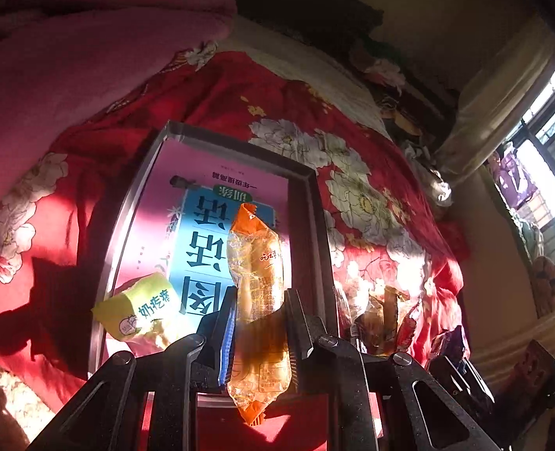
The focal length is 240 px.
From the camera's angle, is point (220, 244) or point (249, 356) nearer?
point (249, 356)

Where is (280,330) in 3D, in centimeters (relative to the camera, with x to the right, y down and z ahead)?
(0.2, 4.6, 9.9)

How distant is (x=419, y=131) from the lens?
1507 mm

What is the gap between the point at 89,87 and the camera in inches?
8.17

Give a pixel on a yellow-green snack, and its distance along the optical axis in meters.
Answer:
(138, 308), 0.156 meters

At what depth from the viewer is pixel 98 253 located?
180 mm

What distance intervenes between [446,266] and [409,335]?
0.27 m

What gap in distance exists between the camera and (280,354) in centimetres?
9.4

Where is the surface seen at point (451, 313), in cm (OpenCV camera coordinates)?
(37.4, 18.2, 39.3)

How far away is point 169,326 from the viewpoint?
0.17 metres

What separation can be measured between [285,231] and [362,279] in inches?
5.13

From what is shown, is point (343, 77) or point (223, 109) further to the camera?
point (343, 77)

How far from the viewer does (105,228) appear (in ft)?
0.64

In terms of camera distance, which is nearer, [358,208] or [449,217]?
[358,208]

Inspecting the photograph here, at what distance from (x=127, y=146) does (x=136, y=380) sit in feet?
0.84

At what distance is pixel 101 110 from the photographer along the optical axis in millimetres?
247

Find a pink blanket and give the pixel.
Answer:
(53,81)

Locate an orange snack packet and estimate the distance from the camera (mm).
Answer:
(257,277), 106 mm

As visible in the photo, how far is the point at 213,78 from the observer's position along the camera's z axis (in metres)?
0.42

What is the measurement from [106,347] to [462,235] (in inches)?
76.36

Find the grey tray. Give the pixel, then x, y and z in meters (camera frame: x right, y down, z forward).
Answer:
(320, 246), at (0.053, 0.025, 0.295)

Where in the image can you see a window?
[551,159]
